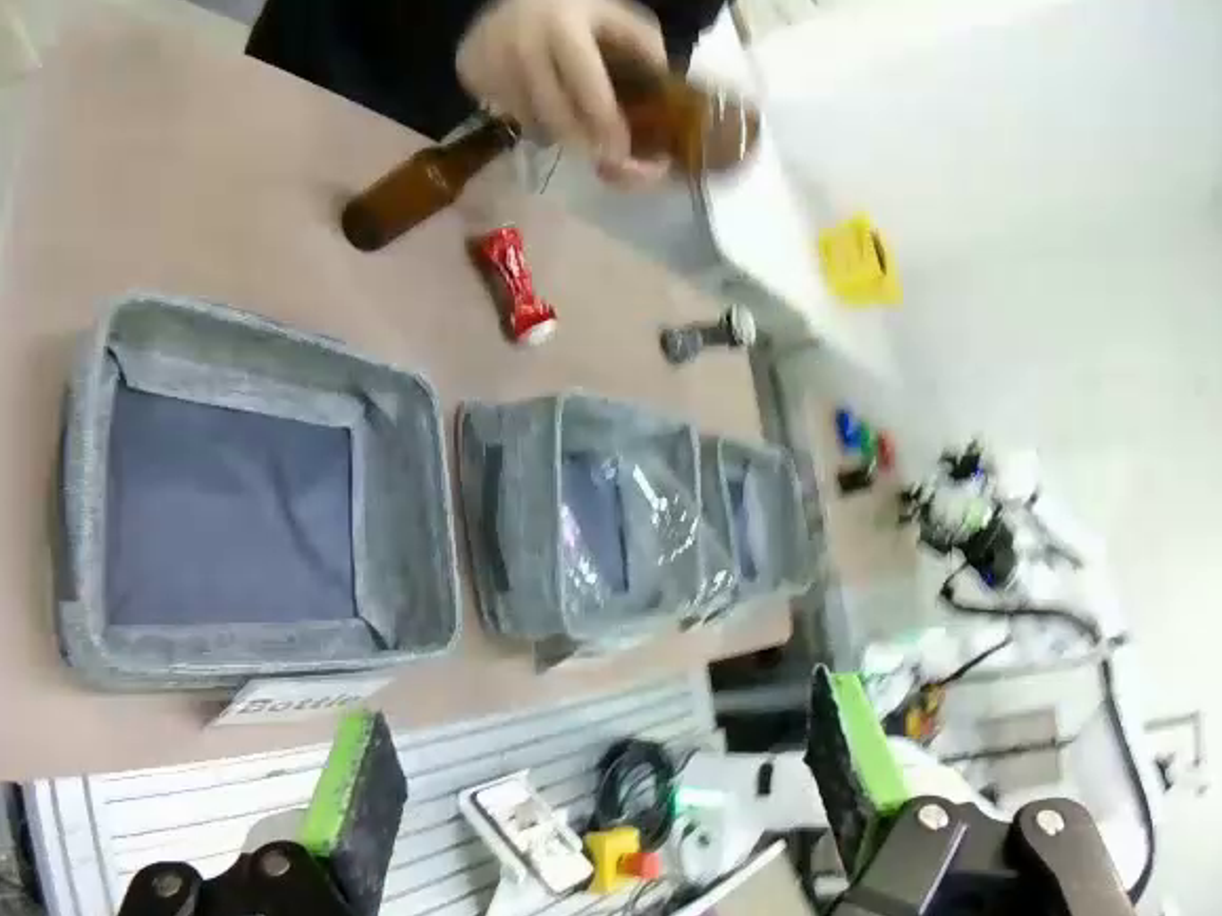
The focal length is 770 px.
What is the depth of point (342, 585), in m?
0.570
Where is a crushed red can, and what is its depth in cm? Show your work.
Position in the image: (530, 319)
Endpoints: (491, 233), (540, 341)
Size in pixels = √((540 − 491)² + (341 − 233)²) = 119 px
Actual size ≈ 12.7 cm
Distance from the camera = focal length × actual size ÷ size in pixels = 770 × 12.7 ÷ 119 = 82.2 cm
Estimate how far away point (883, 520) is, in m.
2.563
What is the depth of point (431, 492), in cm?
58.9
